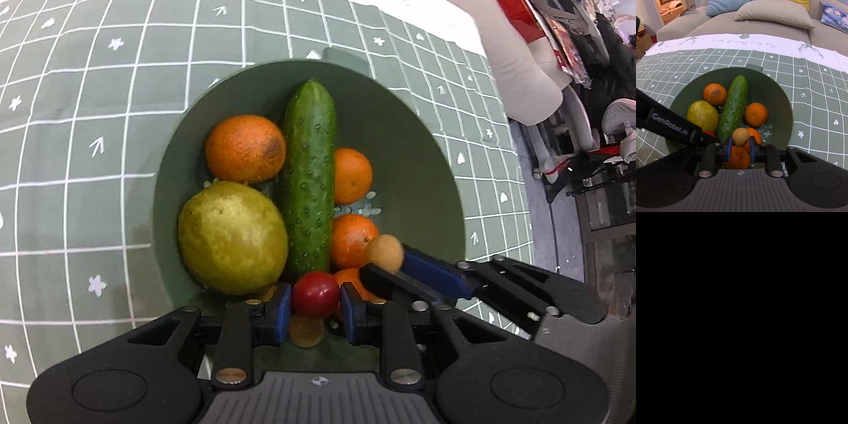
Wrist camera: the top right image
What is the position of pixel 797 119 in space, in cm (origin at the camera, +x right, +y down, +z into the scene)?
(11.4, 2.7, 23.5)

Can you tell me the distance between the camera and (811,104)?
0.251 metres

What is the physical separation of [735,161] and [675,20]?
1.051 metres

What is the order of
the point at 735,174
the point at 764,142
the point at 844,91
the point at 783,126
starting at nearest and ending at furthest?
the point at 735,174, the point at 783,126, the point at 764,142, the point at 844,91

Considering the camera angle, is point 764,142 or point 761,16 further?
point 761,16

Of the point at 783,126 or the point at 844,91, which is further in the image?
the point at 844,91

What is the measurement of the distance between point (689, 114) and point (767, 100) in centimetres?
13.8

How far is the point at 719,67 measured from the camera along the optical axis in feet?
1.163

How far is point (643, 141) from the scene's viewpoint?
0.233 m

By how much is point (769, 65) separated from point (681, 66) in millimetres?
306

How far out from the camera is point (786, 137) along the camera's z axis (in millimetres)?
150

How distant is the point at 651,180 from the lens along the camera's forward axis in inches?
1.59

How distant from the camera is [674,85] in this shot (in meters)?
0.333

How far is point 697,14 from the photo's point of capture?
0.748m

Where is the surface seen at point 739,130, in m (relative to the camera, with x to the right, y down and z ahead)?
(-0.003, 0.029, 0.143)

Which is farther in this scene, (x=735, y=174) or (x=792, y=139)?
(x=792, y=139)

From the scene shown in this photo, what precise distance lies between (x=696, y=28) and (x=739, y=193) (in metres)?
0.908

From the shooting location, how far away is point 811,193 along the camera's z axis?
0.037 m

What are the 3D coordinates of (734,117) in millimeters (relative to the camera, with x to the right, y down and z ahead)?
(-13, 19, 202)

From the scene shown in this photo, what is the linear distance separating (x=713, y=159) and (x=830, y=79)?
38.3 centimetres

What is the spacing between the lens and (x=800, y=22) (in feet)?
1.514

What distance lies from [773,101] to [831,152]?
16.6 cm

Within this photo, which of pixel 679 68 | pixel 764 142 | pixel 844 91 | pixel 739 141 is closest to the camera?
pixel 739 141
